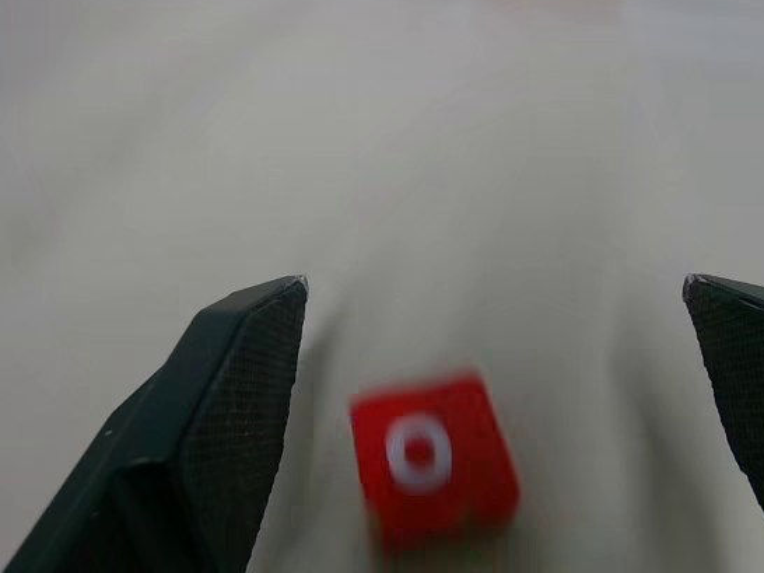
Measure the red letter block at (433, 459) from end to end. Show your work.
True size: about 2.6 cm
Endpoints: (417, 388), (451, 534)
Apparent size = sqrt((451 - 417)^2 + (534 - 388)^2) = 150 px
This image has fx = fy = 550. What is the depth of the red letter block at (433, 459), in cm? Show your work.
Depth = focal length * true size / apparent size = 550 * 2.6 / 150 = 9.5 cm
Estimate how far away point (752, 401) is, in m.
0.080
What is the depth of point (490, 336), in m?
0.128
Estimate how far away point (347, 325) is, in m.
0.130
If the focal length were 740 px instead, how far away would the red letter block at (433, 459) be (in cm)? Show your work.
Depth = focal length * true size / apparent size = 740 * 2.6 / 150 = 12.8 cm
